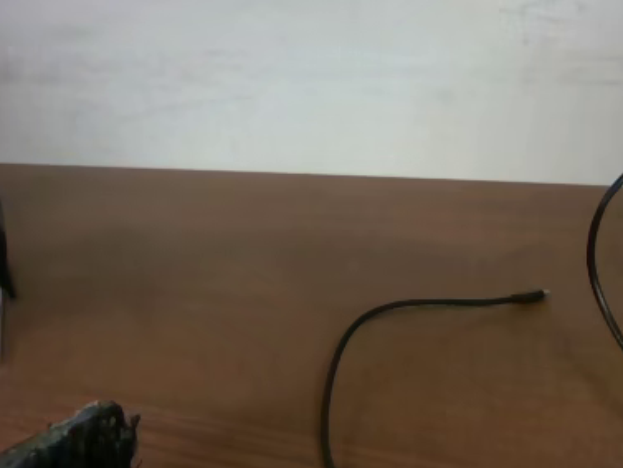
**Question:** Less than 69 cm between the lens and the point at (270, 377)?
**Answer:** yes

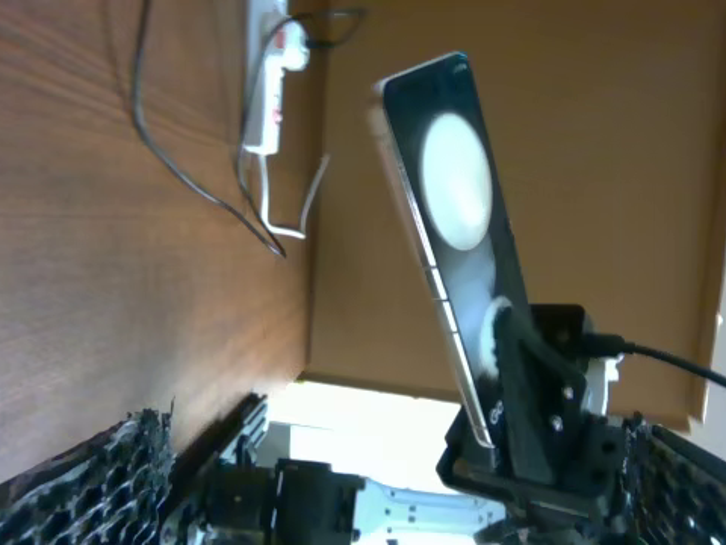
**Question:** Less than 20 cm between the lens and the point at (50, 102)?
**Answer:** no

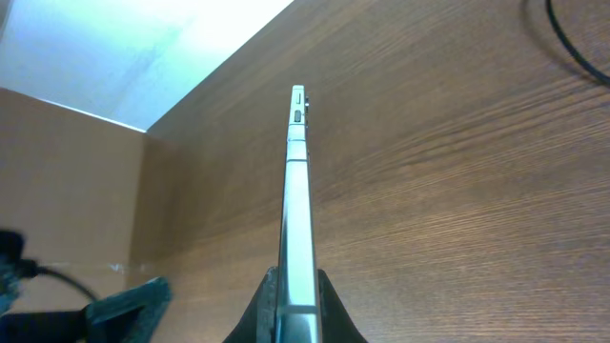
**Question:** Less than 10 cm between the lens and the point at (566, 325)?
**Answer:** no

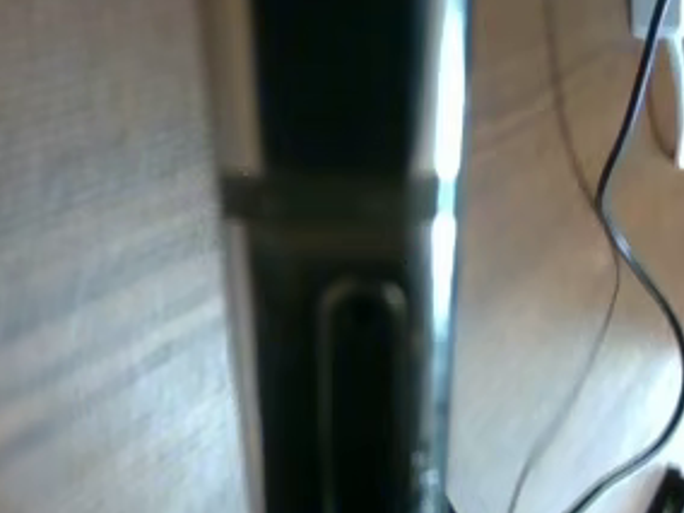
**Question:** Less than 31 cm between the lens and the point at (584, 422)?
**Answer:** no

